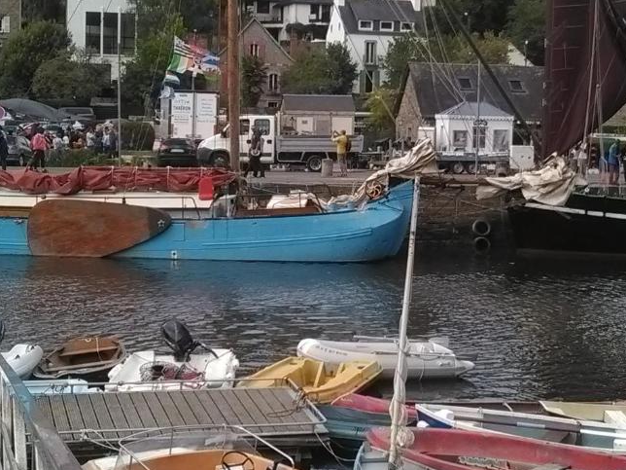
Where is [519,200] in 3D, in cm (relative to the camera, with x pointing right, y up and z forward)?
(724, 119, 3839)

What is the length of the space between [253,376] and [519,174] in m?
22.0

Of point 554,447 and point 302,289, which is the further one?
point 302,289

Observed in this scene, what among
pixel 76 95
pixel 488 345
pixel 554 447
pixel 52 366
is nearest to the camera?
pixel 554 447

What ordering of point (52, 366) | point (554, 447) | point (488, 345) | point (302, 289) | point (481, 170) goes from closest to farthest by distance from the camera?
point (554, 447), point (52, 366), point (488, 345), point (302, 289), point (481, 170)

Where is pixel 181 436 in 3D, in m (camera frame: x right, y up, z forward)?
(-1.65, -2.53, 14.04)

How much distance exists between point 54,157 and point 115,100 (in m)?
30.9

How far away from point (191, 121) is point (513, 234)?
69.6 feet

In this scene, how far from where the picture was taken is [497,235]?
134 ft

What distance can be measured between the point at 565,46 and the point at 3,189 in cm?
1978

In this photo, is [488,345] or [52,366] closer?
[52,366]

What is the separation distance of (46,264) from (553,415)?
70.8ft

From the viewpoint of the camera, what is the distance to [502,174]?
4287 cm

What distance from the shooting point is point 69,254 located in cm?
3519

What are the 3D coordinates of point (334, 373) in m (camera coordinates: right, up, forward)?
(0.37, -2.35, 18.83)

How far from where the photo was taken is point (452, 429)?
14.6m

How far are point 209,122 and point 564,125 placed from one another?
2150cm

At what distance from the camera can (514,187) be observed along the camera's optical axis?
3762cm

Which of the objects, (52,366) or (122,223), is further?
(122,223)

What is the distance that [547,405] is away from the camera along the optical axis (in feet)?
53.9

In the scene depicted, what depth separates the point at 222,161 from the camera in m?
45.3

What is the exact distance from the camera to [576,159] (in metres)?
41.0

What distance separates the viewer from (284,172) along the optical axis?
157ft
